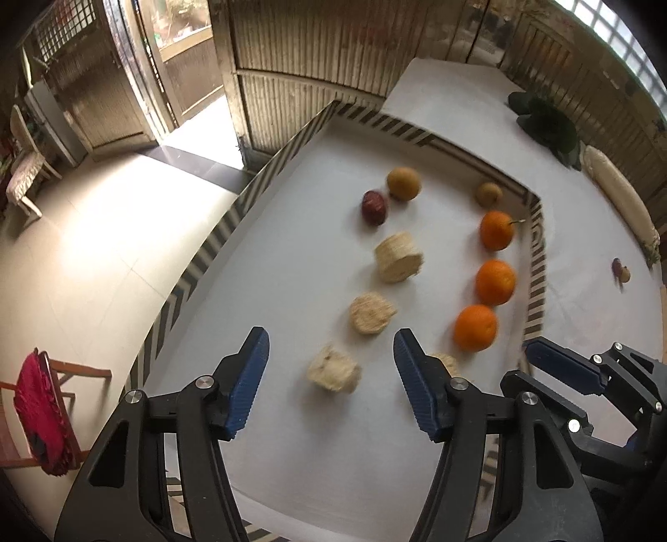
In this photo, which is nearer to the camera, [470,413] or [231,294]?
[470,413]

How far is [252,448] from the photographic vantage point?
0.424 feet

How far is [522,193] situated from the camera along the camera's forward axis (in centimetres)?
18.9

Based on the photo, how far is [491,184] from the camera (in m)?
0.193

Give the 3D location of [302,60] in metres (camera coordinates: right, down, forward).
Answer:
(-0.086, -0.653, 0.589)

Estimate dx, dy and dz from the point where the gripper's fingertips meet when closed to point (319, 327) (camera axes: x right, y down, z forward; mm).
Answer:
(-7, 0, 31)

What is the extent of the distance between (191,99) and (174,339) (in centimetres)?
194.8

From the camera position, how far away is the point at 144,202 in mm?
1128

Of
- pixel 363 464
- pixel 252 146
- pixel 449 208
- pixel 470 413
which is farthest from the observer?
pixel 252 146

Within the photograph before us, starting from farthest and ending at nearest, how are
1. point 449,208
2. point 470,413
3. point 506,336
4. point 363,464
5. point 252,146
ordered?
point 252,146 > point 449,208 > point 506,336 > point 363,464 > point 470,413

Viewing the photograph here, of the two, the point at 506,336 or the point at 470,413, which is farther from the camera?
the point at 506,336

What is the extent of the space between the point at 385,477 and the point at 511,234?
20.2 cm

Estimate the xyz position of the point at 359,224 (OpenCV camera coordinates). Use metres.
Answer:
(0.022, -0.036, 0.191)

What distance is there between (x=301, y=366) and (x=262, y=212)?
0.380ft

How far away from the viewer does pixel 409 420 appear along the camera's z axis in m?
0.141

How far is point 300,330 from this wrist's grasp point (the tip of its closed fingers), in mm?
35

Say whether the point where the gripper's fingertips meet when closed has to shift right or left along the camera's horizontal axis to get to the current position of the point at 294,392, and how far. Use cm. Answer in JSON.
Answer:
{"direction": "left", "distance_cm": 2.2}

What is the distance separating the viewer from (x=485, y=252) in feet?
0.623

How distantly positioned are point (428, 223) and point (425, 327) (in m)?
0.085

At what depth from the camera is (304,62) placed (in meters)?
0.593

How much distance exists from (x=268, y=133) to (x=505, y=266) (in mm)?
1072

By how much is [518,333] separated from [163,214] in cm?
142.3

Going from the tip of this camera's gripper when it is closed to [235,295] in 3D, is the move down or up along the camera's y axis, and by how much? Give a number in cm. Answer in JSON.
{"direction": "up", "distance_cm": 1.9}

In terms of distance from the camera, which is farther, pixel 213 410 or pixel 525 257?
pixel 525 257

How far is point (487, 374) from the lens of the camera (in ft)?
0.501

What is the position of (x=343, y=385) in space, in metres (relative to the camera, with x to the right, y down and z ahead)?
(0.007, 0.058, 0.124)

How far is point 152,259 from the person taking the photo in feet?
3.309
